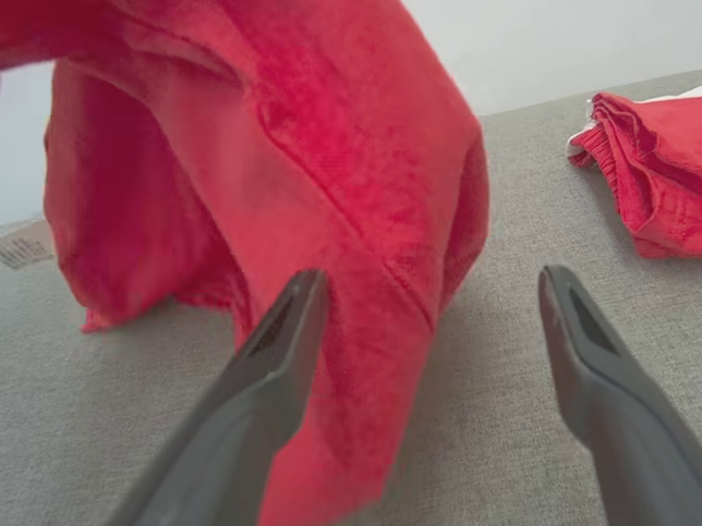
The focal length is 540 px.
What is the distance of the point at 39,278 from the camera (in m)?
0.386

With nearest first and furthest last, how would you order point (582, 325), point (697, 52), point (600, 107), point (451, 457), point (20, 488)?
point (582, 325), point (451, 457), point (20, 488), point (600, 107), point (697, 52)

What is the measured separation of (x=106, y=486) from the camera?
228 mm

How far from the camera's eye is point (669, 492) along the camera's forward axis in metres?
0.059

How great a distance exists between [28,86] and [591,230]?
2.022 ft

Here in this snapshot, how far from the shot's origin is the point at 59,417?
26.7 cm

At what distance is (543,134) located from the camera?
1.219 feet

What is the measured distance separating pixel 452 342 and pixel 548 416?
0.054 m

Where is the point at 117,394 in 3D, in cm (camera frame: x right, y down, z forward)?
(-10.6, 6.1, 26.7)

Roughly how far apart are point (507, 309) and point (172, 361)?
0.530 ft

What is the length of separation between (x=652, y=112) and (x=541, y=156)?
0.105 m

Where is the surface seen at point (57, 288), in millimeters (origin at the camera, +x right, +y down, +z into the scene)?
(-180, 16, 366)

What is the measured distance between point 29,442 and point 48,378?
0.131 feet

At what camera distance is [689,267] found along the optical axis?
218 mm

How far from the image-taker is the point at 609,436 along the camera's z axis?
0.070m

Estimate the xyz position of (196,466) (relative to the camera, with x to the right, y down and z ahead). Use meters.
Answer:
(-0.019, 0.026, 0.072)

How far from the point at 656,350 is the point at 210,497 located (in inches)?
7.21

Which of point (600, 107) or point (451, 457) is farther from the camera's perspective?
point (600, 107)

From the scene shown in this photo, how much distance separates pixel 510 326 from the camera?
225mm

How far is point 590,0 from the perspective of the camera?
52.0 centimetres

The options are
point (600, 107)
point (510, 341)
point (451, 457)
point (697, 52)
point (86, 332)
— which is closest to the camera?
point (451, 457)

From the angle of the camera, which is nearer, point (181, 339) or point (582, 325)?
point (582, 325)

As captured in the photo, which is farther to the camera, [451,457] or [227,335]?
[227,335]
